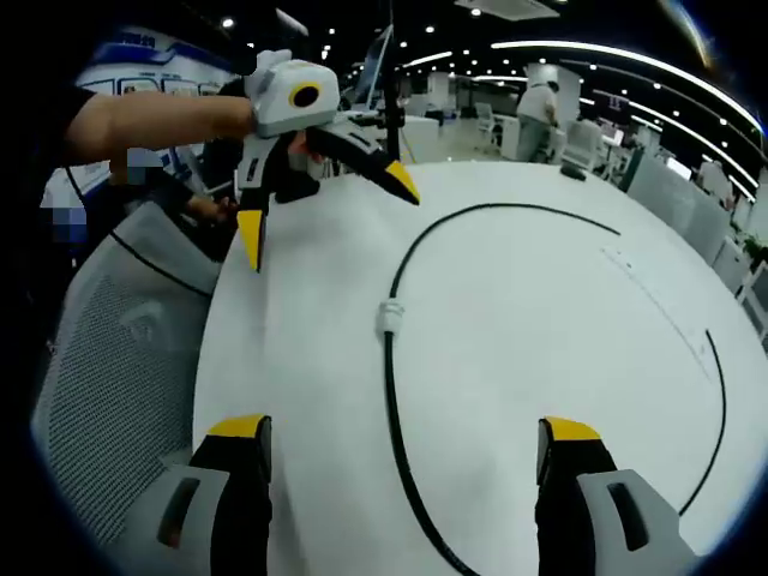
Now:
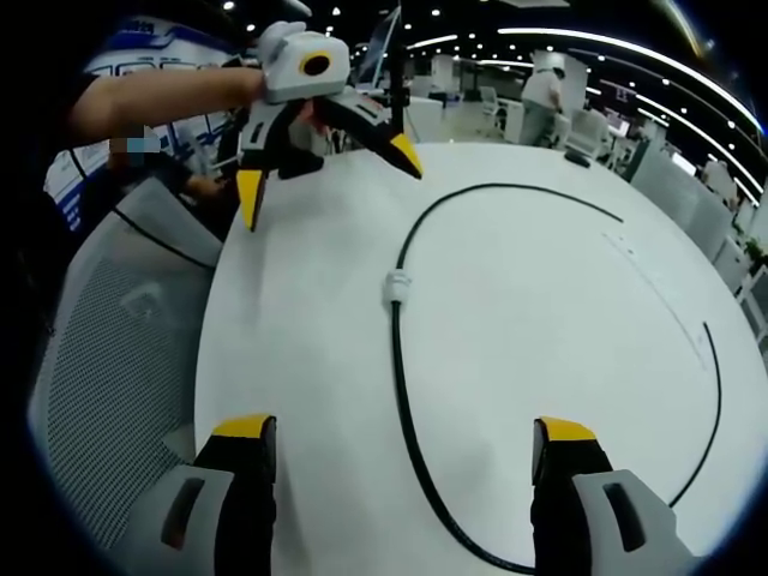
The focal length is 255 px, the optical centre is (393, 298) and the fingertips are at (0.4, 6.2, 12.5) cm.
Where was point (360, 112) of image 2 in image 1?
[353, 140]
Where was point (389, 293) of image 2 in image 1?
[382, 322]
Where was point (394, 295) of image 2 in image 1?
[387, 325]
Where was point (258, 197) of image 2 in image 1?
[260, 238]
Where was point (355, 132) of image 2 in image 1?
[349, 161]
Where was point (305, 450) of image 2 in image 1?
[304, 465]
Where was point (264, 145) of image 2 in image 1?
[261, 183]
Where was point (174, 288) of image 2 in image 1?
[173, 310]
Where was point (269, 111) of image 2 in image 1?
[262, 145]
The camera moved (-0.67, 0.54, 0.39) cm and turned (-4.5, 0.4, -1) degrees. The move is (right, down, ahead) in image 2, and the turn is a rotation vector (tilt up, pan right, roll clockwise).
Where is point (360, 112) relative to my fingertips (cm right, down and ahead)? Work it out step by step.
In image 1: (353, 140)
Lens distortion: too large to triangulate
Depth by eye ≈ 20.2 cm
Right of the camera ≈ -3.3 cm
Down from the camera ≈ -18.5 cm
Offset = (right, down, depth) − fingertips = (-3.3, -18.5, 20.2) − (0.4, 6.2, 12.5) = (-3.7, -24.7, 7.7) cm
Between the fingers? no
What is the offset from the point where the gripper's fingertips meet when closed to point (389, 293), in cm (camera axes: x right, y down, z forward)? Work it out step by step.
In image 1: (382, 322)
Lens distortion: small
Corrected for the turn = (382, 322) rotated by (4.5, -0.4, 1) degrees = (380, 302)
Parallax in x = 380 − 389 = -9 px, too small to triangulate
Depth by eye ≈ 21.6 cm
Right of the camera = (x − centre x) × depth ÷ focal length = (389 − 393) × 21.6 ÷ 255 = -0.3 cm
Down from the camera = (y − centre y) × depth ÷ focal length = (293 − 298) × 21.6 ÷ 255 = -0.4 cm
Offset = (right, down, depth) − fingertips = (-0.3, -0.4, 21.6) − (0.4, 6.2, 12.5) = (-0.7, -6.6, 9.1) cm
Between the fingers? no
